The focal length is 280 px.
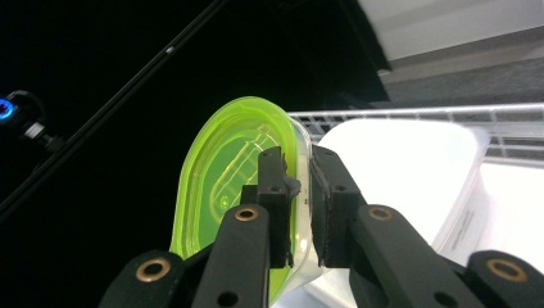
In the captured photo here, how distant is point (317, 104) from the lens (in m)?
1.547

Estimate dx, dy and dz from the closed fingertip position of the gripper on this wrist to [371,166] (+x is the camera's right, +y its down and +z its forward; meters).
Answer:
(0.063, 0.002, 0.089)

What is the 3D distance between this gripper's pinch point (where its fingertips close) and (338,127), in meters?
0.154

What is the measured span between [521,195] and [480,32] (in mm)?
1685

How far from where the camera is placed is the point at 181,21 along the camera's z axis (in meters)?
1.123

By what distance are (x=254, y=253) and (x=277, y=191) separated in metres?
0.026

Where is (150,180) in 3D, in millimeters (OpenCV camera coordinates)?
(-470, 104, 1085)

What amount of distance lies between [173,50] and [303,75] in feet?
2.232

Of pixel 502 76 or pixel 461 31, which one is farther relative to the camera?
pixel 461 31

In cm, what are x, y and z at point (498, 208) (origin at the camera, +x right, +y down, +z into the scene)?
(15.6, 3.8, 19.0)

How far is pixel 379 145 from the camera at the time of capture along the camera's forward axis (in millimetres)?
209

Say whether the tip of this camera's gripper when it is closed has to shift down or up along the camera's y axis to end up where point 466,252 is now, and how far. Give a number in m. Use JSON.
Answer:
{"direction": "down", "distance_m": 0.055}

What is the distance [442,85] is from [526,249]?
1.586 metres

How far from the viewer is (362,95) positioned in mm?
1564

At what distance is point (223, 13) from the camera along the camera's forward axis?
120.3 centimetres

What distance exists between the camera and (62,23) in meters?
0.908

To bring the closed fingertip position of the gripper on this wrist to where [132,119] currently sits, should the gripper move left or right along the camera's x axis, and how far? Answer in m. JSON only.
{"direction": "left", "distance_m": 0.521}

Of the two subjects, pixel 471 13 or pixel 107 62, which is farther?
pixel 471 13

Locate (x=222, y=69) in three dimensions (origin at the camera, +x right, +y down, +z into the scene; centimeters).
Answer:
(-21.4, -36.7, 122.1)

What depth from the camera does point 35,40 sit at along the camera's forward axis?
87.5cm

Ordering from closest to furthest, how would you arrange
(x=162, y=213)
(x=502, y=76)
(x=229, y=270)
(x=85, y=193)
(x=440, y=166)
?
(x=229, y=270), (x=440, y=166), (x=85, y=193), (x=162, y=213), (x=502, y=76)

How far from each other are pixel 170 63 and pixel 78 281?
0.866 meters

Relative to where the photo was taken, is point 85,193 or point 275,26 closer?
point 85,193

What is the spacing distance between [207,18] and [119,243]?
0.957 meters

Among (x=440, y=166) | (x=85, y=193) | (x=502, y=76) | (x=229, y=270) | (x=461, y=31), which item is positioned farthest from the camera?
(x=461, y=31)

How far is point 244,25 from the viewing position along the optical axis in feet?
4.169

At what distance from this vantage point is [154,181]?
1.094m
